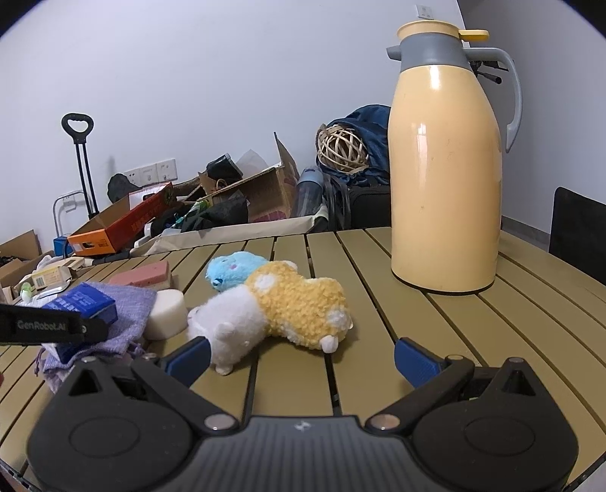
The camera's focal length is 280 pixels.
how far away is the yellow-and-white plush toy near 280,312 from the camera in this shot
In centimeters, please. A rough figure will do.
The yellow-and-white plush toy near 280,312 sits about 22 centimeters away.
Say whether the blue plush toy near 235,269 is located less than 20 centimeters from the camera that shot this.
no
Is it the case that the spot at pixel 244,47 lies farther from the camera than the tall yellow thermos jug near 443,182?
yes
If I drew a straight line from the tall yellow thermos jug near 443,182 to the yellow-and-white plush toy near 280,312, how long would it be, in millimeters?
Around 203 millimeters.
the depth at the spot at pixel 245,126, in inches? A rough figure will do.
Close to 39 inches.
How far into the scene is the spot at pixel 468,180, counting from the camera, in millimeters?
About 240 millimeters.
